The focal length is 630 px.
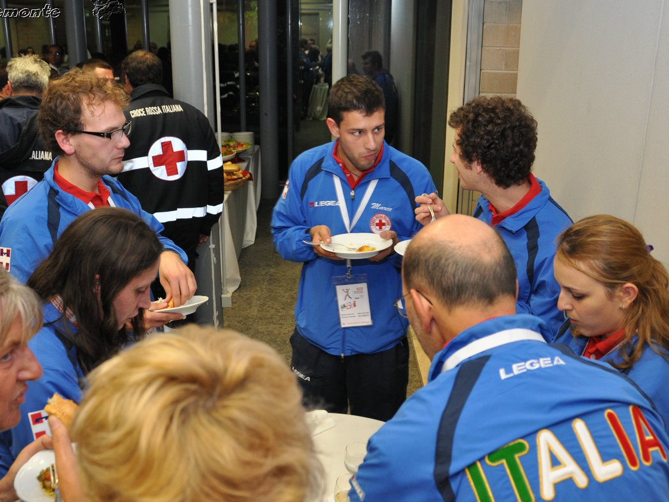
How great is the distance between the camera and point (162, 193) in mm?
3781

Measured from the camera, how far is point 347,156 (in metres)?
2.84

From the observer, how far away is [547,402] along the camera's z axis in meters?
1.14

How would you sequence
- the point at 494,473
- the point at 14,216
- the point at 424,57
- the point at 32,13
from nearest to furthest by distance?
the point at 494,473 → the point at 14,216 → the point at 424,57 → the point at 32,13

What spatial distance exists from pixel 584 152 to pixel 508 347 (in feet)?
6.00

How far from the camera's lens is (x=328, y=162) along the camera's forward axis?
2.91 m

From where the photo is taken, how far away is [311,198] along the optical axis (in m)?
2.94

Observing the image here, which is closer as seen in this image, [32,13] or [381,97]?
[381,97]

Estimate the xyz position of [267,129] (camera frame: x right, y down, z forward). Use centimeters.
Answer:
(-102, -184, 967)

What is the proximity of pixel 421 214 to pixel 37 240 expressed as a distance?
152 centimetres

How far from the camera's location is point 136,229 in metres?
1.81

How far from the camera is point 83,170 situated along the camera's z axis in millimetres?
2466

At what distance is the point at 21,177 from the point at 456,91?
3.42 m

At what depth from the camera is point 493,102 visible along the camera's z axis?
8.27ft

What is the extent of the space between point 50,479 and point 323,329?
1568mm

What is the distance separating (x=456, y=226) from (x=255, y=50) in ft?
30.0

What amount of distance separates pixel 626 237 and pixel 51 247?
6.21ft

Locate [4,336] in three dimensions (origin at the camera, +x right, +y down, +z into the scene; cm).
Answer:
(-67, 17, 129)

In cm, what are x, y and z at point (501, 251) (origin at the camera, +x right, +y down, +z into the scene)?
(38, 0, 145)

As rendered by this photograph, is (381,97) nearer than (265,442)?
No

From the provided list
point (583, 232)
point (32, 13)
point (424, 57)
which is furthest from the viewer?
point (32, 13)

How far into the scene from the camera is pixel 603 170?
8.37ft

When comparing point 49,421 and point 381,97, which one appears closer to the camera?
point 49,421
